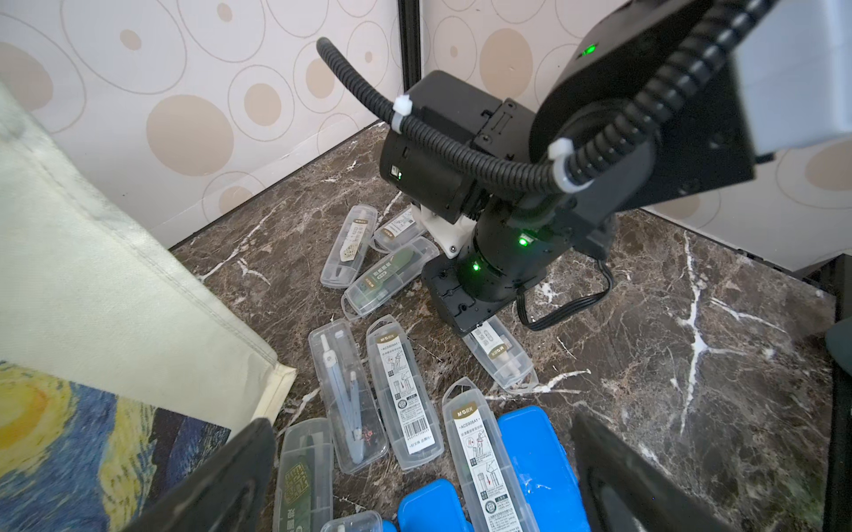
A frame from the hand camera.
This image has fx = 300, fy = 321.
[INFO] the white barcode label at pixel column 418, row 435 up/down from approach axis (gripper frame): down: 6 inches
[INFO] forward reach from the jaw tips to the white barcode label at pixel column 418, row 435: 4 inches
